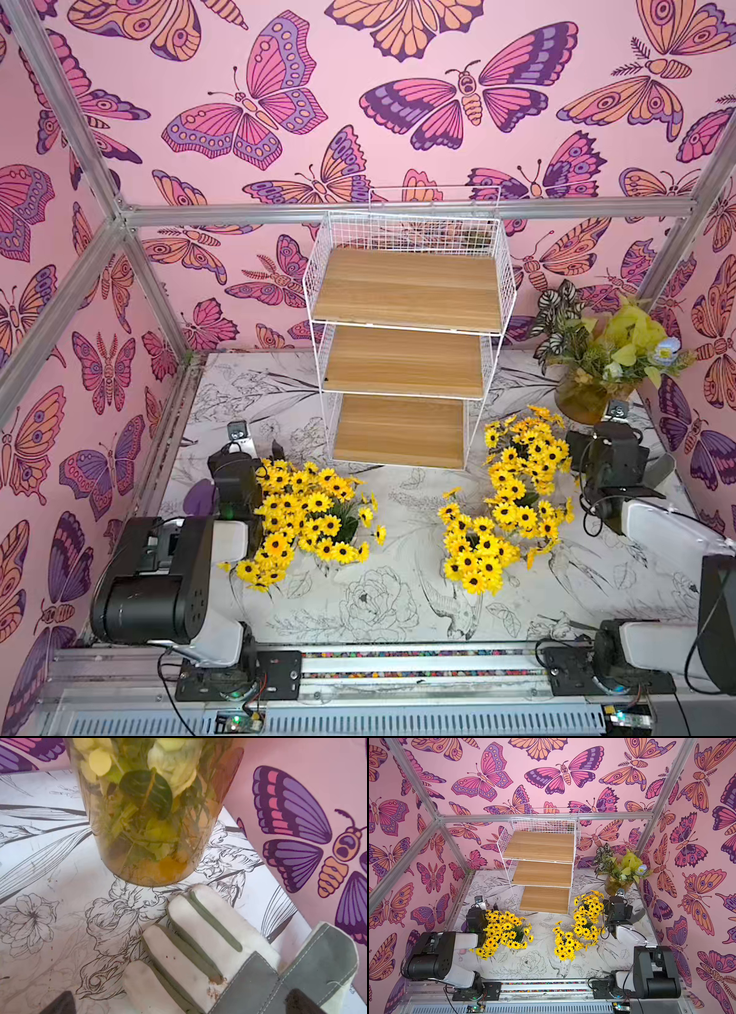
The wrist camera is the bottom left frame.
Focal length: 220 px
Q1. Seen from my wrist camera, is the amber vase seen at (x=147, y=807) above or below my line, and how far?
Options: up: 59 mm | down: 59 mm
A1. up: 59 mm

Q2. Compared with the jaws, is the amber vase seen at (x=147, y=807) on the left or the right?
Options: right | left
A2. left

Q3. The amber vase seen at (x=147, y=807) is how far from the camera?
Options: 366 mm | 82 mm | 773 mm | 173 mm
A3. 173 mm

